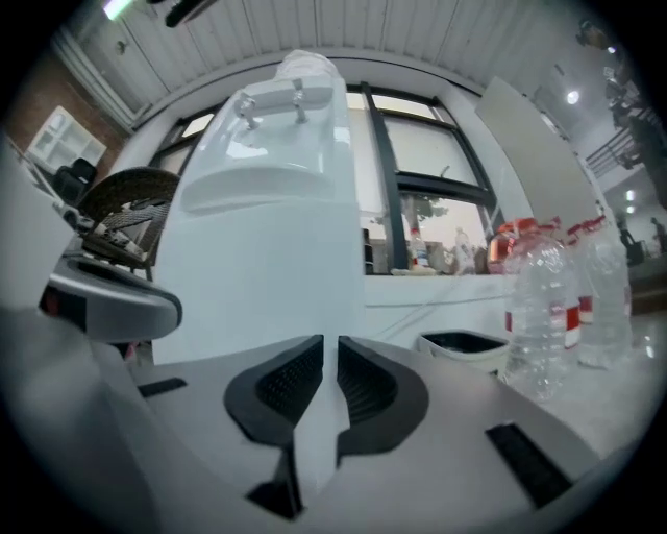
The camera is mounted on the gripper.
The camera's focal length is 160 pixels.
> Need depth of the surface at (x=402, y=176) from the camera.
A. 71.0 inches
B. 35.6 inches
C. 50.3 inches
B.
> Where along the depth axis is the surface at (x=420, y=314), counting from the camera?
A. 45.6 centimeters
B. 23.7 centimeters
A.
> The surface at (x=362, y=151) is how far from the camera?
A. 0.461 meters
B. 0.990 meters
B.
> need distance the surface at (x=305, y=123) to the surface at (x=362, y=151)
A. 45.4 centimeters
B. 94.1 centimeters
B.
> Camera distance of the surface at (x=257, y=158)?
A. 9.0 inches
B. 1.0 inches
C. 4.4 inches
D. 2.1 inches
A.
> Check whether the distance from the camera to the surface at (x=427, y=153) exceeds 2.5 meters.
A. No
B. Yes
A.
